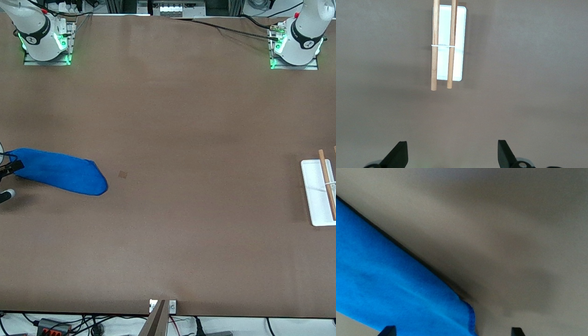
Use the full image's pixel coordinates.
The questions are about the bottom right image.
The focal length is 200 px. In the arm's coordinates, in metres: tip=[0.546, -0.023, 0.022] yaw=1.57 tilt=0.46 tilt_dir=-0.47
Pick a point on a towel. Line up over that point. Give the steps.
Towel: at (381, 284)
Going straight down, the gripper lands at: (459, 320)
Offset right in the picture: about -0.072 m
Offset up in the picture: about 0.026 m
Picture right, in the arm's axes = (cos(yaw), sin(yaw)) = (cos(1.57), sin(1.57)) = (0.001, 1.000)
Picture up, in the arm's axes = (-sin(yaw), cos(yaw)) = (-1.000, 0.001)
Move = offset right * picture right + offset up * picture up = -0.072 * (0.001, 1.000) + 0.026 * (-1.000, 0.001) = (-0.026, -0.072) m
Goal = tip + move = (0.546, -0.023) + (-0.026, -0.072) = (0.520, -0.095) m
Distance to move = sqrt((-0.026)^2 + (-0.072)^2) = 0.077 m
Already lined up (within 0.02 m)? 0.077 >= 0.02, so no
